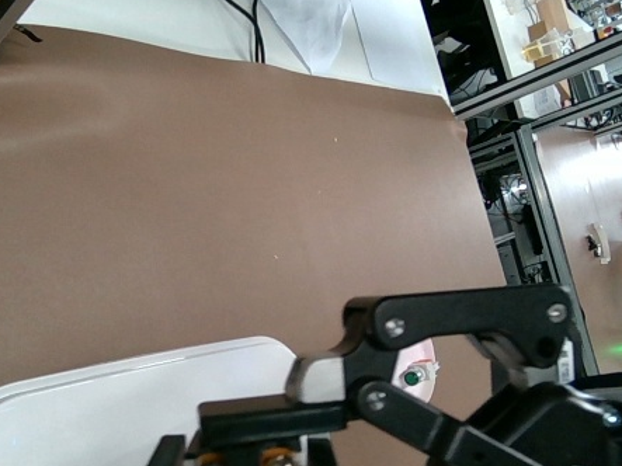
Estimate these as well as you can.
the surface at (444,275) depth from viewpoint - 114.2 cm.
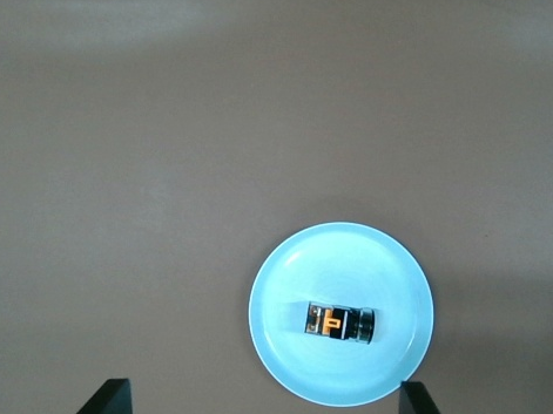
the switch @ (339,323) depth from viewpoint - 43.2 cm.
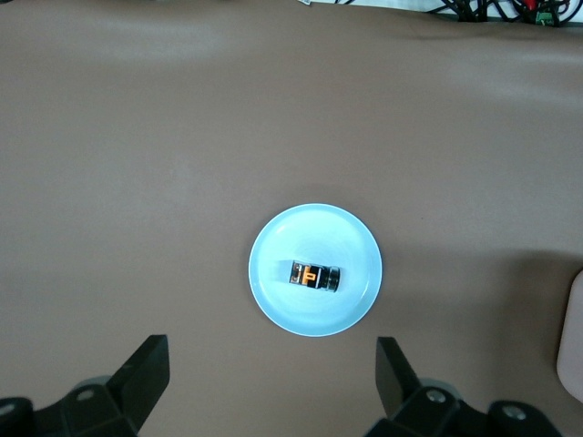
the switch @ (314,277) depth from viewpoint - 47.3 cm.
